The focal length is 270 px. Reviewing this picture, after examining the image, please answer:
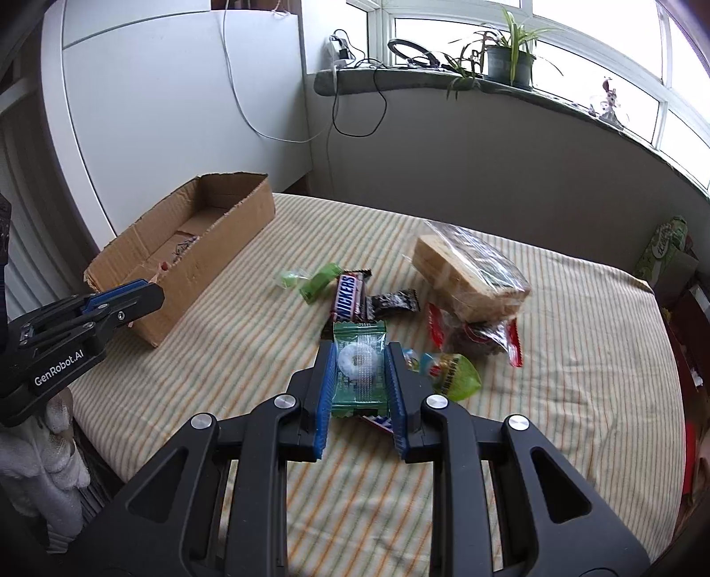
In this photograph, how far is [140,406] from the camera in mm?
172

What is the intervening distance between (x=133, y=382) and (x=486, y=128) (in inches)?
31.29

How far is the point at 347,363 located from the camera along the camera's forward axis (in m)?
0.113

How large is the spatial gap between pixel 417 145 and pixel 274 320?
1.964ft

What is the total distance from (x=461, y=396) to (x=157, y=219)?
1.476 ft

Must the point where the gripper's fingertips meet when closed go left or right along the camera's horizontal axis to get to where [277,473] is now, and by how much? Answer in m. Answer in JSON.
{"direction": "left", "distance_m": 0.019}

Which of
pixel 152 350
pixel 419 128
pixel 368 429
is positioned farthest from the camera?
pixel 419 128

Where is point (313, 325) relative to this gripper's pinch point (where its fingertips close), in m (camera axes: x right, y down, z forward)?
(-0.041, 0.005, 0.117)

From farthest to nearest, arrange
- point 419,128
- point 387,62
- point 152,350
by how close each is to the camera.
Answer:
point 387,62 → point 419,128 → point 152,350

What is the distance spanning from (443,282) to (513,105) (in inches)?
22.28

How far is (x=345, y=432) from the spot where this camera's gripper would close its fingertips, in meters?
0.085

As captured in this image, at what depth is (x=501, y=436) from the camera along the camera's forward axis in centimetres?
6.2

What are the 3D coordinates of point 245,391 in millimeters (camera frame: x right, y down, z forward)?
(-90, 90, 195)

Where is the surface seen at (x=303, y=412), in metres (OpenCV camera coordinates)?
(-0.016, 0.039, 0.073)

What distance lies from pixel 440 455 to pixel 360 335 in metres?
0.074

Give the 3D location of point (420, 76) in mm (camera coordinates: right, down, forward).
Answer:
(156, -496, 518)

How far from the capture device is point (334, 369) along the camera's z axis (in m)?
0.107

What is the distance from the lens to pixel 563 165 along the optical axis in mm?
496

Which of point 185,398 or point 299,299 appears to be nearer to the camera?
point 185,398

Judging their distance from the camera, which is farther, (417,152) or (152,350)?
(417,152)

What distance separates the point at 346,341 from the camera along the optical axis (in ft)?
0.410

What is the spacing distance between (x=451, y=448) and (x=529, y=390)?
7.25 inches

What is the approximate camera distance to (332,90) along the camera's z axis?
0.612 meters

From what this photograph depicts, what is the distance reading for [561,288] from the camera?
0.261 metres

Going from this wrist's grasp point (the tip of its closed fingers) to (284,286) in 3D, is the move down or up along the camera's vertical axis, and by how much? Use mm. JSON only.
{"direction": "up", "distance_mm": 30}

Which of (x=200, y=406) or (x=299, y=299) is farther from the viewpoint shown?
(x=299, y=299)

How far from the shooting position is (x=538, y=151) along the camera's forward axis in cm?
50.9
